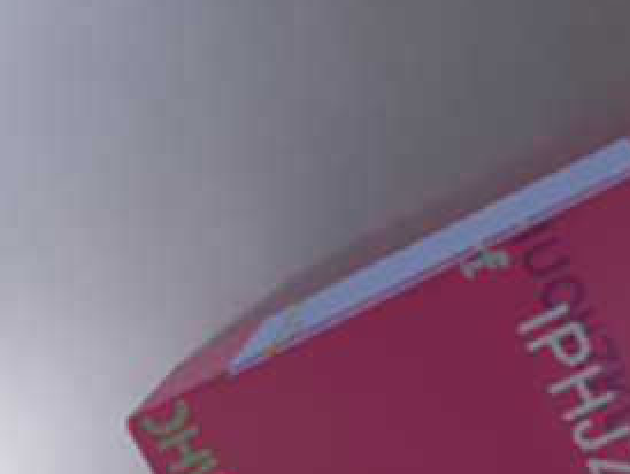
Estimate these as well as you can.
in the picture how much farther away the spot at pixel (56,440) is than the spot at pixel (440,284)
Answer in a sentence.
The camera's distance to the spot at pixel (56,440) is greater than its distance to the spot at pixel (440,284) by 51 millimetres.

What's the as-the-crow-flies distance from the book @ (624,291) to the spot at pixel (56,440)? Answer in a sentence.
Measured in 3D, the distance from the book @ (624,291) to the spot at pixel (56,440) is 118 millimetres.

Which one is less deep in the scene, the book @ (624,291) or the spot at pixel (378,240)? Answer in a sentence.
From the camera's viewpoint, the closer of the book @ (624,291) and the spot at pixel (378,240) is the book @ (624,291).

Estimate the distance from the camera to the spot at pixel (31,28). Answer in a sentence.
The spot at pixel (31,28) has a depth from the camera of 214 millimetres.

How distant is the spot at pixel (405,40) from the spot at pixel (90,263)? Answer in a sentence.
As the crow flies, the spot at pixel (90,263) to the spot at pixel (405,40) is 74 millimetres.

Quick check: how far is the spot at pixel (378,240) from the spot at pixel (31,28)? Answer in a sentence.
Measured point to point, the spot at pixel (378,240) and the spot at pixel (31,28) are 75 millimetres apart.

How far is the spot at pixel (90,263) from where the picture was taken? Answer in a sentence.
The estimated depth of the spot at pixel (90,263) from the camera is 220 millimetres.

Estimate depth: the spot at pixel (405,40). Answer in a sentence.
The spot at pixel (405,40) has a depth from the camera of 203 millimetres.

